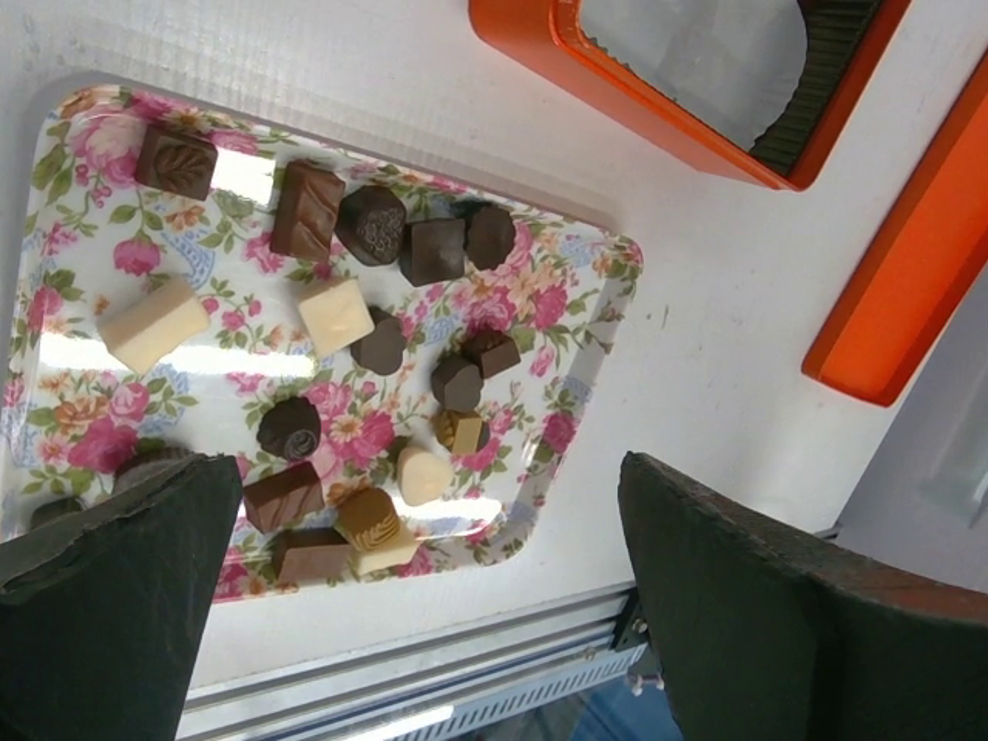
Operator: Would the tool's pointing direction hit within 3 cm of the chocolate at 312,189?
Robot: no
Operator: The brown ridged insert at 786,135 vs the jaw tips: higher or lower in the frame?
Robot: higher
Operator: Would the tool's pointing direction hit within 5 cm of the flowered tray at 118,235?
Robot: no
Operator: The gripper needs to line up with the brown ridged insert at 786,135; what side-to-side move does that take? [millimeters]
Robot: right by 191 mm
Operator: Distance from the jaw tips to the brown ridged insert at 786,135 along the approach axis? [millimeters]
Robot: 246 mm
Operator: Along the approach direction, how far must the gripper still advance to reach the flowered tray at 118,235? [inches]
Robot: 4 in
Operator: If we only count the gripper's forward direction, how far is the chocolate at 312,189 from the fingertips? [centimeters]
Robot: 14 cm
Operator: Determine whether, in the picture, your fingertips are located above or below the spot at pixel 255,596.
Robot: above
